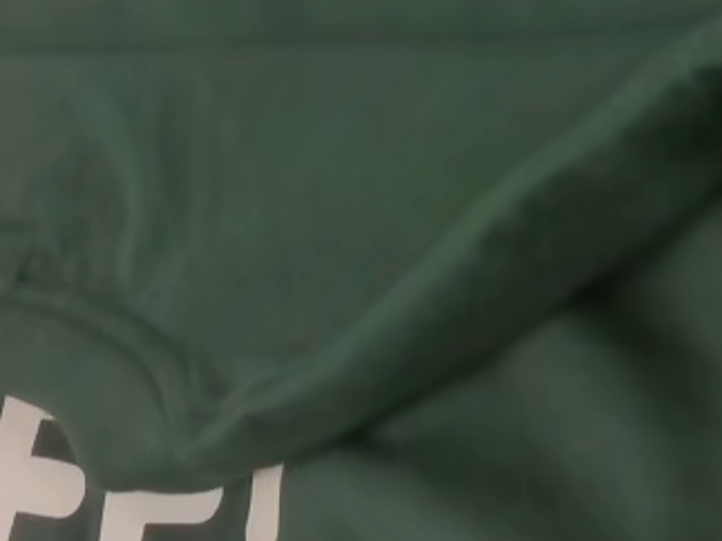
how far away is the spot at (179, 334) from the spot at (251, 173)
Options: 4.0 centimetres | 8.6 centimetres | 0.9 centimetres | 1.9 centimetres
4.0 centimetres

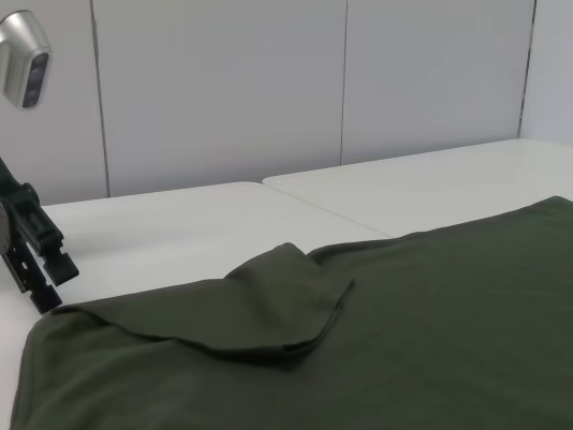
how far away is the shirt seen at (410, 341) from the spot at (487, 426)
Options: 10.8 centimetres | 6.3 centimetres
10.8 centimetres

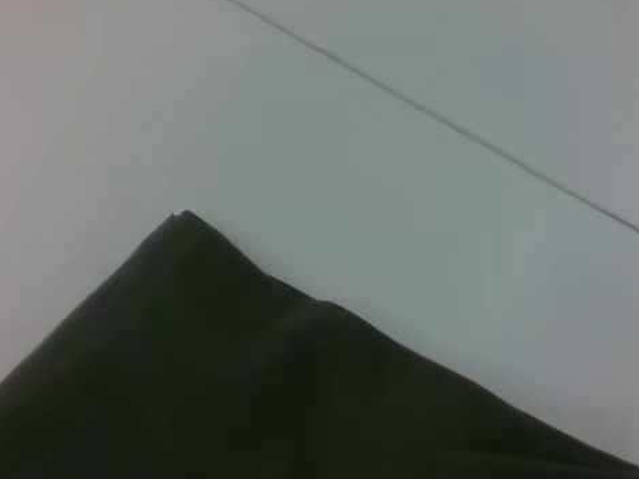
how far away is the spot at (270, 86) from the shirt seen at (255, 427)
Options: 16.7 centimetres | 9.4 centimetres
16.7 centimetres

